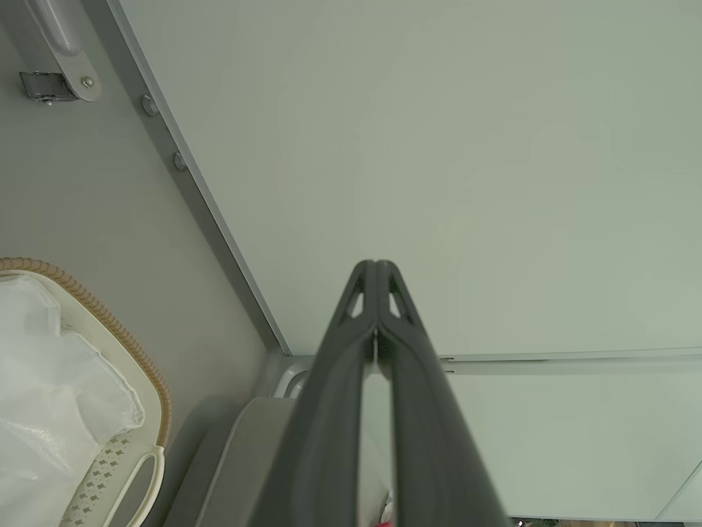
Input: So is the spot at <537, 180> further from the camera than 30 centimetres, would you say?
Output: Yes.
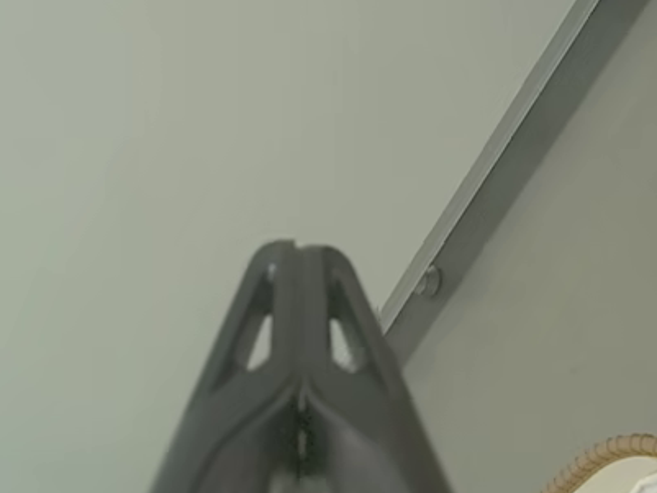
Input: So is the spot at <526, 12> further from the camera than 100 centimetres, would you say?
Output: No.
